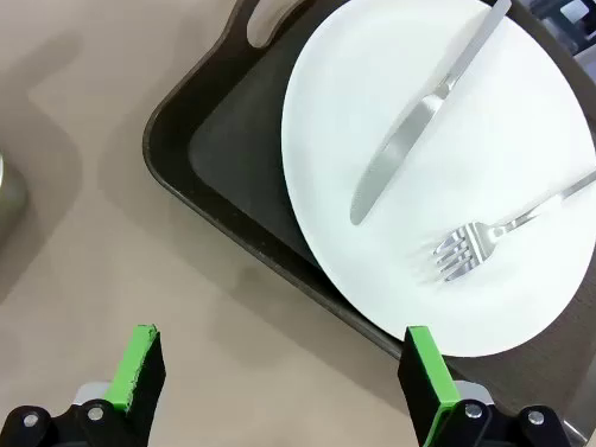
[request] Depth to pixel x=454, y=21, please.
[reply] About 278 millimeters from the camera.
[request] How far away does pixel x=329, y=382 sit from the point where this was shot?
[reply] Approximately 246 millimeters.
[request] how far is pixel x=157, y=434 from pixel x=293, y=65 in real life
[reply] Straight line: 238 millimeters.
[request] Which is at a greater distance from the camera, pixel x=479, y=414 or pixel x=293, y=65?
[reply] Pixel x=293, y=65 is farther.
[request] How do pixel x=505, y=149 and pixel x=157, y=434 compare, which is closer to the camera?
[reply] It looks like pixel x=157, y=434 is nearer.
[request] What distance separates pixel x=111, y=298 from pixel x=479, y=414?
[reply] About 198 millimeters apart.
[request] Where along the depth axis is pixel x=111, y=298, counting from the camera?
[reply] Close to 224 millimeters.
